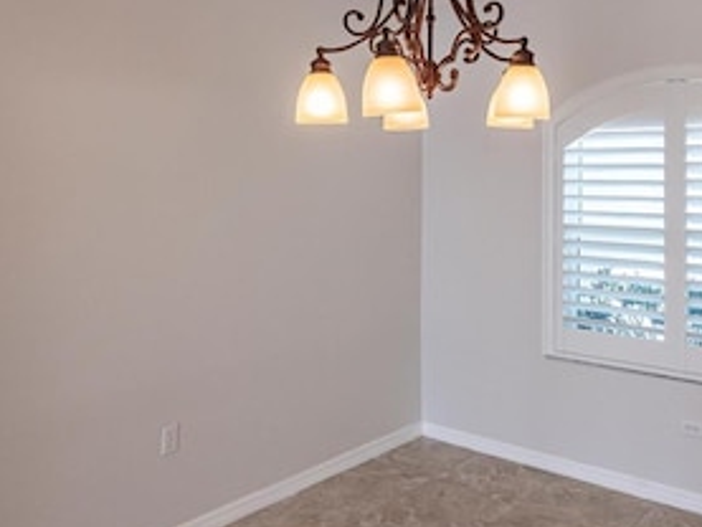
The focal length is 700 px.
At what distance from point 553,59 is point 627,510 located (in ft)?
7.58

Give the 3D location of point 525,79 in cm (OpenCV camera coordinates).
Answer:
(42, -44, 161)

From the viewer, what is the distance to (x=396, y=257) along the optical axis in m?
4.26

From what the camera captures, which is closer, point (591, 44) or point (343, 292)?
point (591, 44)

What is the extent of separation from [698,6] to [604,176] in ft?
3.12

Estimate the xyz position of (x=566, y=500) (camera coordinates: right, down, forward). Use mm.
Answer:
(1096, 1172, 3552)

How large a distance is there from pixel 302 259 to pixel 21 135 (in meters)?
1.44

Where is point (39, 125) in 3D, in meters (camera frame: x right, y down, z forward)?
(-1.15, -0.55, 2.90)

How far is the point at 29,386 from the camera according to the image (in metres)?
3.00

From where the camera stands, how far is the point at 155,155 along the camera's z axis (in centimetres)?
323

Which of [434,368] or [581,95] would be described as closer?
[581,95]

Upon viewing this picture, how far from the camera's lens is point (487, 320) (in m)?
4.09

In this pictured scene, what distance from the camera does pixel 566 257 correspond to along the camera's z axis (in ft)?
12.0

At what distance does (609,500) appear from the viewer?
3.51m

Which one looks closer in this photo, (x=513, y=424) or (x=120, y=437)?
(x=120, y=437)

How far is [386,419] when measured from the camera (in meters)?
4.34

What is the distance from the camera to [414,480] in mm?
3930

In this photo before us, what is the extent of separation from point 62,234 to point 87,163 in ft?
0.97

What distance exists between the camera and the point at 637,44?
3.22m

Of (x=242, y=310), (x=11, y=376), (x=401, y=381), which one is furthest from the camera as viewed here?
(x=401, y=381)

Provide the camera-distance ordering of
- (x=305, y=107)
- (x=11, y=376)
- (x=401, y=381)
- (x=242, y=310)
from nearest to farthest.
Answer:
1. (x=305, y=107)
2. (x=11, y=376)
3. (x=242, y=310)
4. (x=401, y=381)

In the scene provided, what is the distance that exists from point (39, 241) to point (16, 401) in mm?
591

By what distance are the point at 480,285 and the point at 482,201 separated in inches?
19.4
